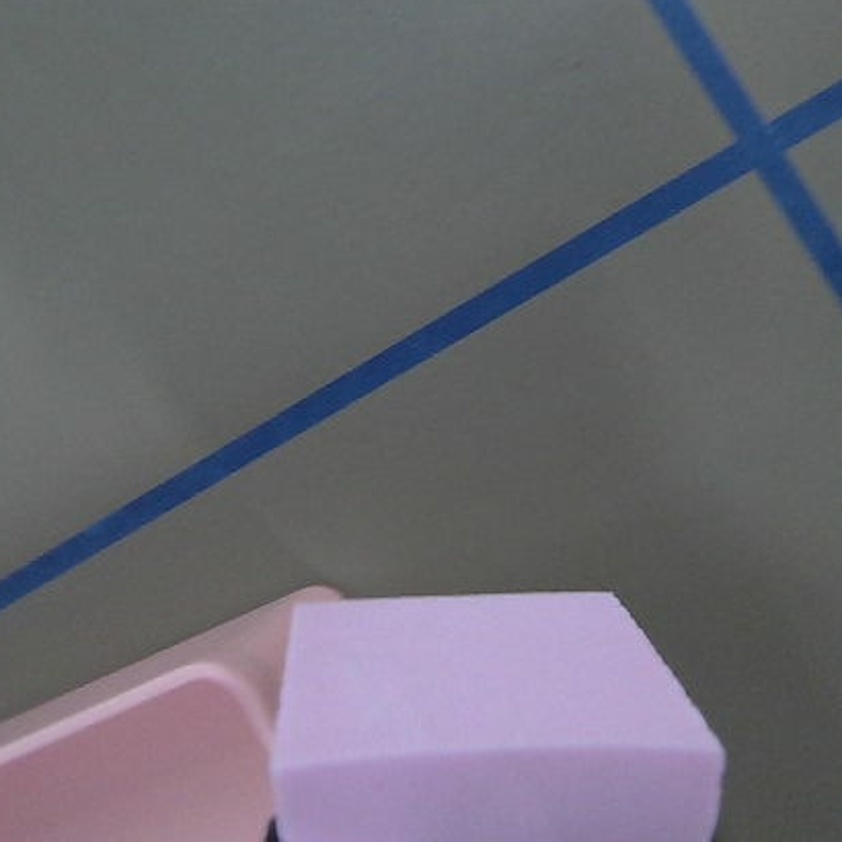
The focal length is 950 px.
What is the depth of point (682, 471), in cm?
30.4
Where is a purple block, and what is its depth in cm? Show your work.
Location: (448, 717)
Opposite edges: (278, 717), (701, 717)
Apparent size = 701 − 278 = 423 px
Real size ≈ 7.1 cm
Depth = focal length × real size / apparent size = 950 × 7.1 / 423 = 15.9 cm
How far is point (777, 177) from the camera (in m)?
0.292
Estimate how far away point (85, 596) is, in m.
0.356
